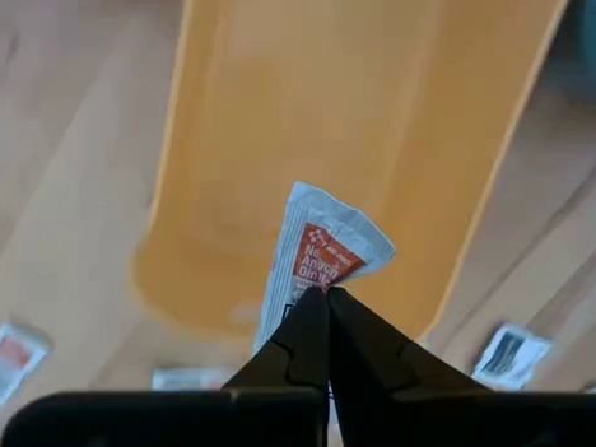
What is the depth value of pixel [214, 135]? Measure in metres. about 0.224 m
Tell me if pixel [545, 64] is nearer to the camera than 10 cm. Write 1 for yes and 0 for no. 0
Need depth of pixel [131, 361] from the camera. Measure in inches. about 10.6 in
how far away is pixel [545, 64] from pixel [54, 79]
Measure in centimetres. about 26.5 cm
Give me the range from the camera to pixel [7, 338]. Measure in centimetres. about 25.0 cm
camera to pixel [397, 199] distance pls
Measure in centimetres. about 23.3 cm
